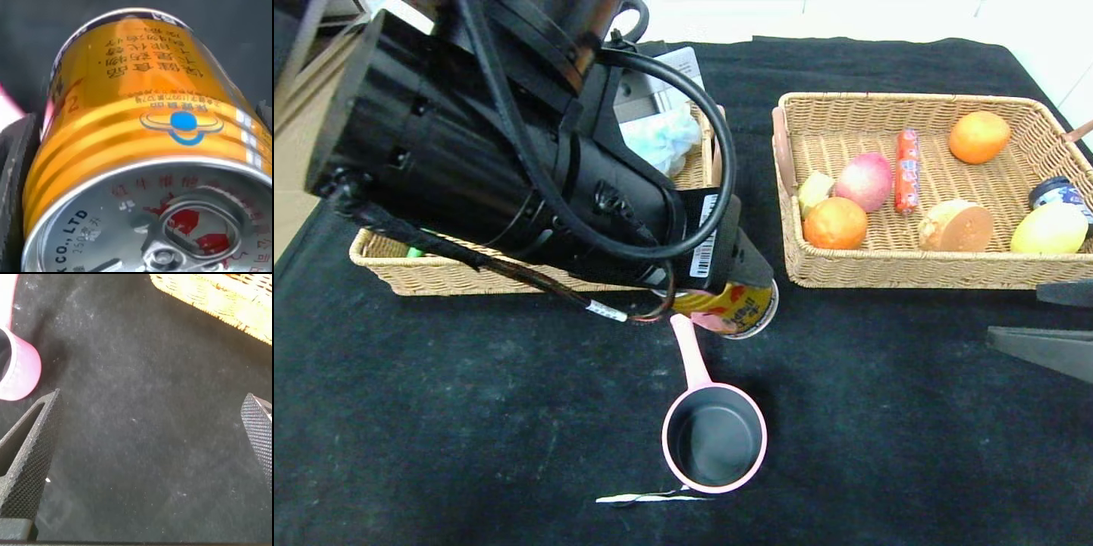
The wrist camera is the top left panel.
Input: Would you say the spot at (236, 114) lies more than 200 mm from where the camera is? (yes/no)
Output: No
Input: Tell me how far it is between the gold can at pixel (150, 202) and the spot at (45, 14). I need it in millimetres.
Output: 195 mm
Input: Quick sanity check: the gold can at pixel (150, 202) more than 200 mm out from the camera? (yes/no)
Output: No
